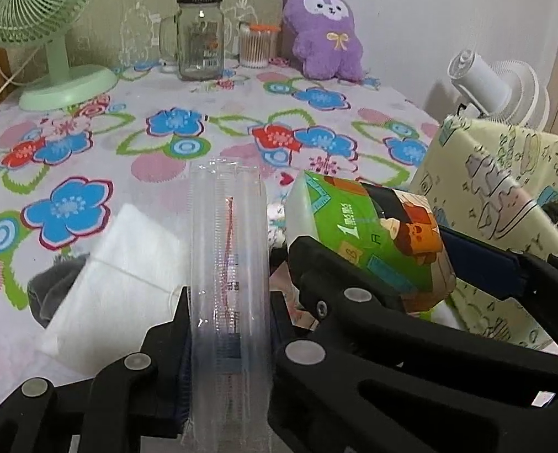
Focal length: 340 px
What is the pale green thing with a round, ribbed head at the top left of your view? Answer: It is a fan.
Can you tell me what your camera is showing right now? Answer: My black gripper is over a flower-patterned cloth with a clear ridged plastic object, a green and orange packet and something white and folded nearby, and a purple plush toy and a glass jar are further back.
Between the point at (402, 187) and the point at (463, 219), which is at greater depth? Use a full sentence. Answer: Out of the point at (402, 187) and the point at (463, 219), the one further from the camera is the point at (402, 187).
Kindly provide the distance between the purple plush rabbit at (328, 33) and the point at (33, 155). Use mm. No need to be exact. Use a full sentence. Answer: The distance of the purple plush rabbit at (328, 33) from the point at (33, 155) is about 492 mm.
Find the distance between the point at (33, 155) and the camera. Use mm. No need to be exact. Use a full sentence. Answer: The point at (33, 155) has a depth from the camera of 302 mm.
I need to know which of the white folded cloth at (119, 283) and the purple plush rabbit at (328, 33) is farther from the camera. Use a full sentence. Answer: Between the white folded cloth at (119, 283) and the purple plush rabbit at (328, 33), the object deeper in the scene is the purple plush rabbit.
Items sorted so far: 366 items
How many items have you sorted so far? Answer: I have sorted 366 items so far.
